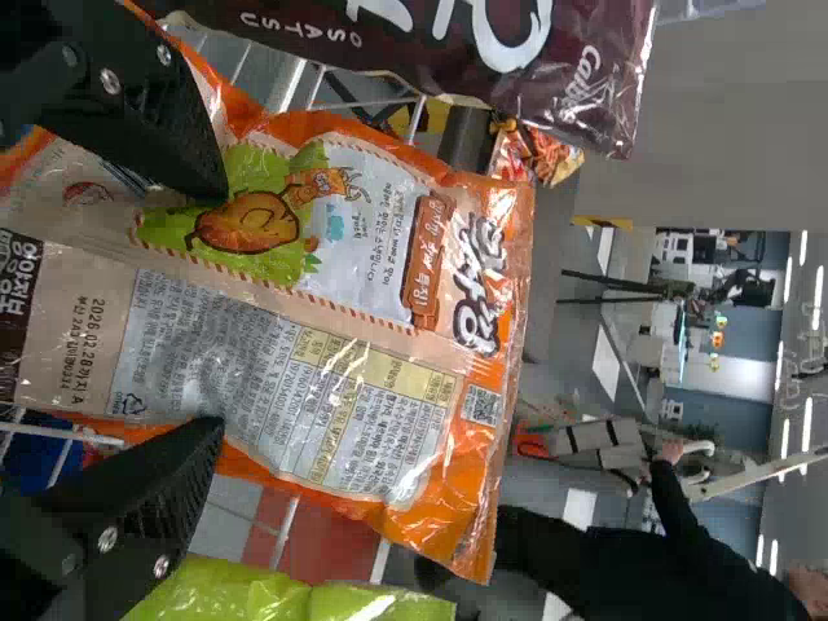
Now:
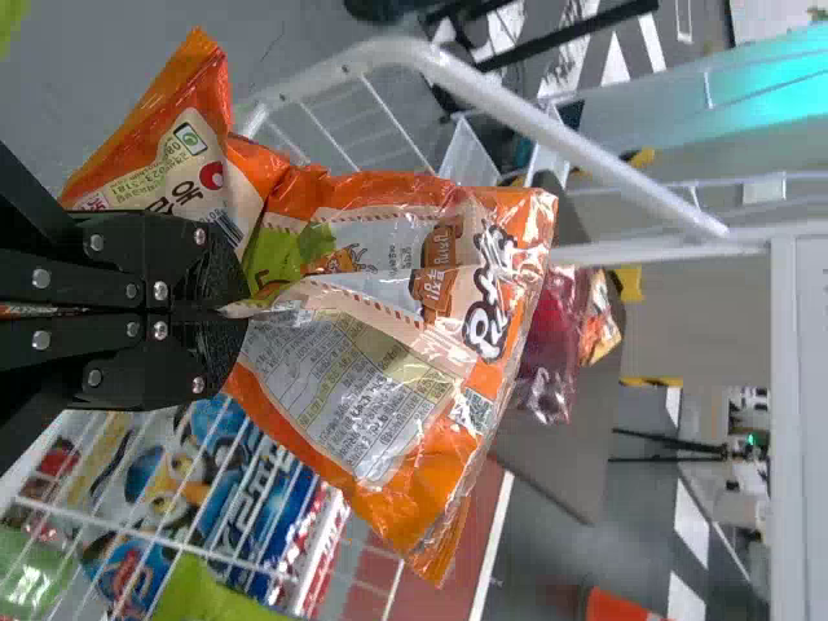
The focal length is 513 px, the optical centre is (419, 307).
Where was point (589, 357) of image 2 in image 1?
[551, 178]
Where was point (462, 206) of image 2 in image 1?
moved
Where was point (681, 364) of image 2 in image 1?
[634, 200]
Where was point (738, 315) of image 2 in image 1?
[704, 145]
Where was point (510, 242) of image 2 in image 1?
moved
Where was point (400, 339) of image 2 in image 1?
moved
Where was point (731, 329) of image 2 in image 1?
[693, 162]
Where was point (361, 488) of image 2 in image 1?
moved
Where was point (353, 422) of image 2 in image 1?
moved
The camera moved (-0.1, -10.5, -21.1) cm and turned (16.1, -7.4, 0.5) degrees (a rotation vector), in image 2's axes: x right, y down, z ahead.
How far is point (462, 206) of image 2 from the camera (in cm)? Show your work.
Same point in image 1: it moved, so can't triangulate
Depth by eye ~ 18.9 cm
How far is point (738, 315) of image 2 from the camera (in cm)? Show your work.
Same point in image 1: (704, 145)
Lens distortion: small
Corrected for the turn = (704, 145) rotated by (-16.1, 7.4, -0.5) degrees = (780, 285)
Shift in x = 780 - 738 = 42 px
Pixels from centre = 780 - 419 = 361 px
Depth = (focal length * move right - pixels from centre * move ahead) / shift = (513 * (-0.1) - 361 * (-21.1)) / 42 = (-51.3 - (-7617.1)) / 42 = 7565.8 / 42 = 180.1 cm
